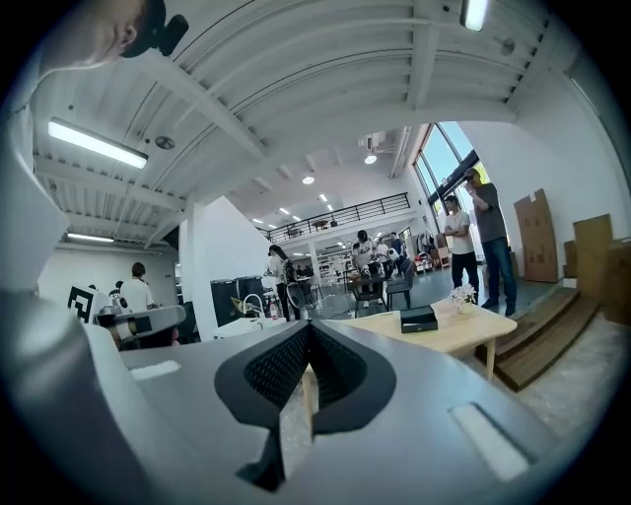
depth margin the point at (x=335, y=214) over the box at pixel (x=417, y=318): 20.5 ft
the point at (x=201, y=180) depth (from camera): 6.0 ft
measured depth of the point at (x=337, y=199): 23.2 ft
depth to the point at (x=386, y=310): 7.0 ft
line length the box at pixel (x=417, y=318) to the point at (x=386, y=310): 4.6 ft
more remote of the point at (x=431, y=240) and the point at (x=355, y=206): The point at (x=355, y=206)
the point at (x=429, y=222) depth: 15.6 ft
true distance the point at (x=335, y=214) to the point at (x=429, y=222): 13.4 ft
